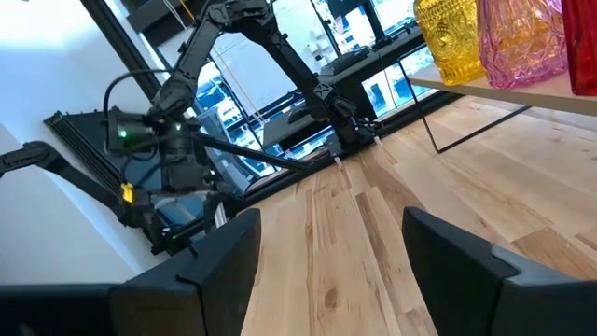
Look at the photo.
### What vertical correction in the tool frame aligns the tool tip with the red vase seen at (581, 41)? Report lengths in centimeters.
6.3 up

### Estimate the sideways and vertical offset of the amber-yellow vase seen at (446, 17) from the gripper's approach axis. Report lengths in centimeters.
13.6 to the right / 9.3 up

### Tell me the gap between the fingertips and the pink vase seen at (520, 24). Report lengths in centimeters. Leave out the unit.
22.8

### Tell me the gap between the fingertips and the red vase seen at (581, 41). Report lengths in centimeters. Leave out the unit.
18.2

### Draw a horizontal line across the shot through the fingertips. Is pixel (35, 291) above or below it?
below

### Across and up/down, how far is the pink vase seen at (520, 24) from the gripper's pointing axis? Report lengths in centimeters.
15.0 to the right / 7.8 up

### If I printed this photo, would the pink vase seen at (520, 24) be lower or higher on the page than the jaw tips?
higher

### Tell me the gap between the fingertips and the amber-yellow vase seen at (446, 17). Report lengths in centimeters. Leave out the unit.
30.1

